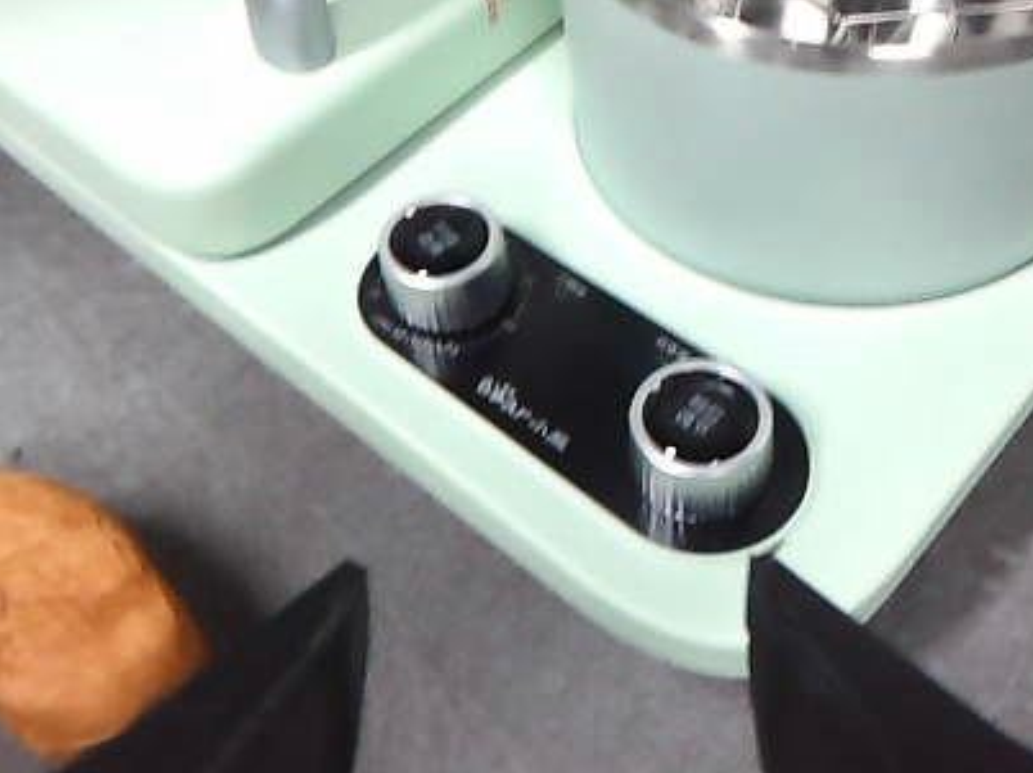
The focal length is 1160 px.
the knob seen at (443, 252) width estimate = 3 centimetres.
